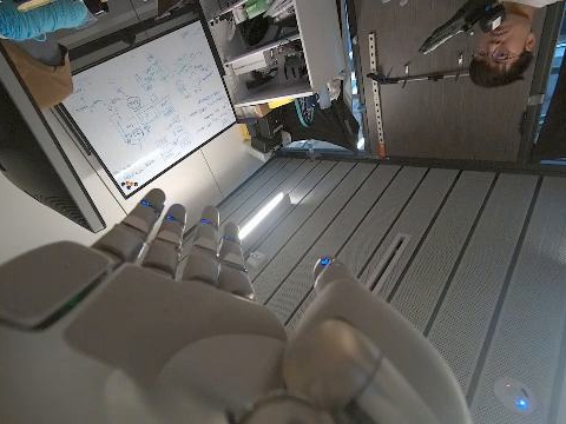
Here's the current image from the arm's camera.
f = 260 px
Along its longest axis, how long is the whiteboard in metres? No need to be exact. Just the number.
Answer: 1.07
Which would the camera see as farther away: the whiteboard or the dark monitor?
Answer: whiteboard
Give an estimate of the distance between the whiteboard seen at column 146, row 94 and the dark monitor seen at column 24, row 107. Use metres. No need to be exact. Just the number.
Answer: 1.61
